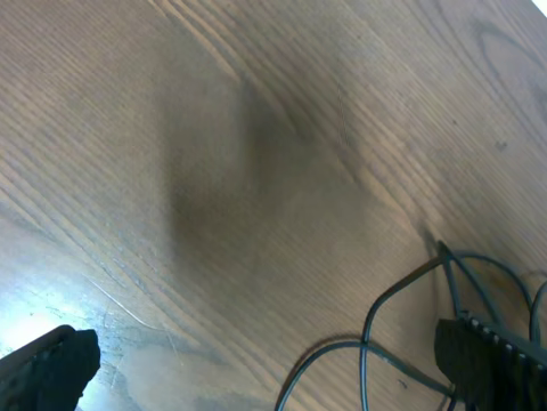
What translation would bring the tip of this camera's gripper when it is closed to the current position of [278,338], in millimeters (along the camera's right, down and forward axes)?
(6, 71, 196)

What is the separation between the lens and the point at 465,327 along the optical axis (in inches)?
3.53

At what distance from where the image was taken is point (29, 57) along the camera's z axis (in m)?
0.257

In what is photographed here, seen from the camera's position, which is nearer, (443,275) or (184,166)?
(184,166)

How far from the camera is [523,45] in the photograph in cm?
42.8

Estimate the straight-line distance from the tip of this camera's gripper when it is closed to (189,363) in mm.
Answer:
199

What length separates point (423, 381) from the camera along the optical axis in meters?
0.329

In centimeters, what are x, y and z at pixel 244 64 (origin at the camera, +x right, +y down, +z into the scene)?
(-2.5, -11.8, 31.1)

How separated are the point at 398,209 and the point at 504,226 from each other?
13.1cm

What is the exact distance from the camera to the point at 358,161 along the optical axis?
13.21 inches

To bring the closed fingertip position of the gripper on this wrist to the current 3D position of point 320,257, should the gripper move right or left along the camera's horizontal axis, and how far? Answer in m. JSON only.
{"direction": "right", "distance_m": 0.042}

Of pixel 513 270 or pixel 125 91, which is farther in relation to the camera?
pixel 513 270

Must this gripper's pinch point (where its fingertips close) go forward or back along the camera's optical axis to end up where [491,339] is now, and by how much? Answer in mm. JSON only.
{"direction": "back", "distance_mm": 17}

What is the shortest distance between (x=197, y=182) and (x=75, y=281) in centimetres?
11.0

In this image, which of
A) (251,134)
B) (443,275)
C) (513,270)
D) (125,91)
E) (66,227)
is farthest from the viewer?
(513,270)

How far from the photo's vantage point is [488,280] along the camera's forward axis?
36.8cm

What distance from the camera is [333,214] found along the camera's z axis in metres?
0.321

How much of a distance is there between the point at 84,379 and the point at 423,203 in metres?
0.328

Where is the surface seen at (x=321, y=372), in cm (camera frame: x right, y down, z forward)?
(3.9, 13.5, 29.9)

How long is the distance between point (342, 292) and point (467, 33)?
1.025ft

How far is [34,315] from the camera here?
0.240m

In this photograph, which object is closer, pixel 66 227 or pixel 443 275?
pixel 66 227

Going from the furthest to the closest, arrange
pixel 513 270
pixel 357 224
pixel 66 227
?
1. pixel 513 270
2. pixel 357 224
3. pixel 66 227

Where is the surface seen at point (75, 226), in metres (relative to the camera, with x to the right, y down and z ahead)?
(-0.138, 0.015, 0.254)

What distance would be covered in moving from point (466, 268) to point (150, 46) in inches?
13.67

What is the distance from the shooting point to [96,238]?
0.258 meters

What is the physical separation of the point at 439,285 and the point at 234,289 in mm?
196
